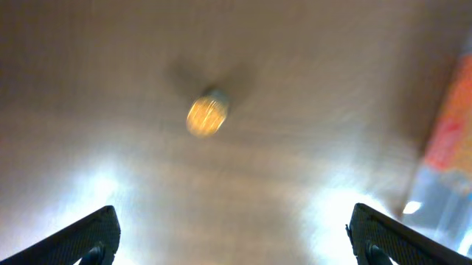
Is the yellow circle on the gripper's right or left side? Left
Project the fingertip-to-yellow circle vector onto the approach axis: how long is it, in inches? 7.0 in
